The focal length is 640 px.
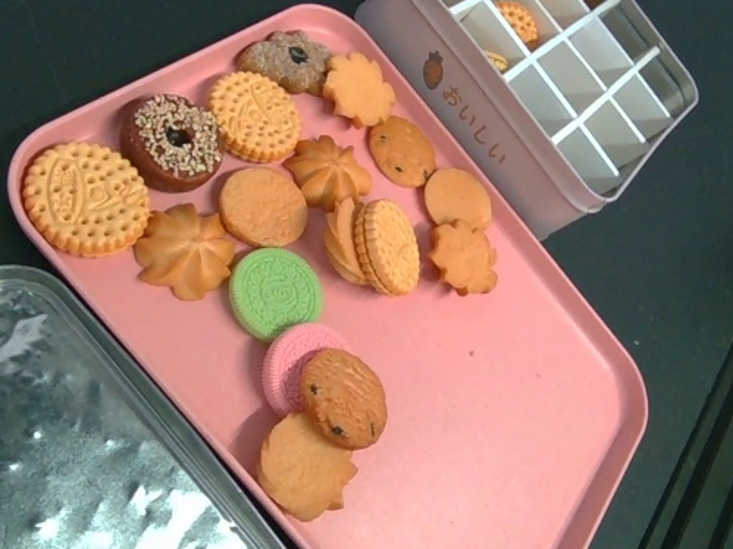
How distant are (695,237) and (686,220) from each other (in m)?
0.01

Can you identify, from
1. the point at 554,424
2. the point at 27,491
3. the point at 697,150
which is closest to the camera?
the point at 27,491

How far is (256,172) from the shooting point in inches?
11.70

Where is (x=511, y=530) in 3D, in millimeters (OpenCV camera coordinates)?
(70, 124, 310)

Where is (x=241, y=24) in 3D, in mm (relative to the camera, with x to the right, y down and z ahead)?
(-66, -133, 337)

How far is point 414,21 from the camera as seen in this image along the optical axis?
0.35 m

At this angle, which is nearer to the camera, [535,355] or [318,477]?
[318,477]

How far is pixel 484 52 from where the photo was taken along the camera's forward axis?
0.34m

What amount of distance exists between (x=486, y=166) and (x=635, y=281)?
0.14 m

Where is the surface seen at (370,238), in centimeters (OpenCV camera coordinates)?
(0.2, -1.6, 29.3)

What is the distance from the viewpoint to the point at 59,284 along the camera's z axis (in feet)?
0.76

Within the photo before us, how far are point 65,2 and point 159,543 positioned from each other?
0.24 metres

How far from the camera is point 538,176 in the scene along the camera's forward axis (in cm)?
35.6

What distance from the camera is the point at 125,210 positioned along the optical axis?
0.832 ft

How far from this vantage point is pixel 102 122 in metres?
0.27

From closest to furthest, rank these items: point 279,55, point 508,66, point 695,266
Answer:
point 279,55
point 508,66
point 695,266

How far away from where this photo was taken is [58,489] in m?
0.22

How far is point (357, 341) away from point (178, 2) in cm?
19.4

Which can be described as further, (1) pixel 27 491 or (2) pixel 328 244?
(2) pixel 328 244

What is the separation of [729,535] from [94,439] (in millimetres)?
365

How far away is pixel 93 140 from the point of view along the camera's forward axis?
10.50 inches

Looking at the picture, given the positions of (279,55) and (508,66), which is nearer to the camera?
(279,55)

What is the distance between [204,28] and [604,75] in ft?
0.83
